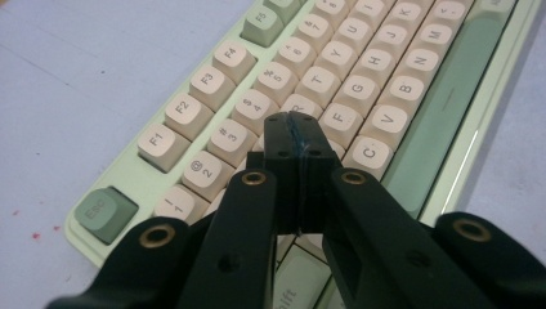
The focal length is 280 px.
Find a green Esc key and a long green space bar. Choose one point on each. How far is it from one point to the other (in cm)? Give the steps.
Green Esc key: at (103, 213), depth ≈ 11.4 cm
Long green space bar: at (444, 110), depth ≈ 12.2 cm
Difference across the image ≈ 15.2 cm
Depth difference = 12.2 - 11.4 = 0.8 cm
Straight-line distance = √(difference across the image² + depth difference²) = √(15.2² + 0.8²) = 15.2 cm
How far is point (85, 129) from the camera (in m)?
0.186
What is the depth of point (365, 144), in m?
0.119
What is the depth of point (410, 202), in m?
0.107
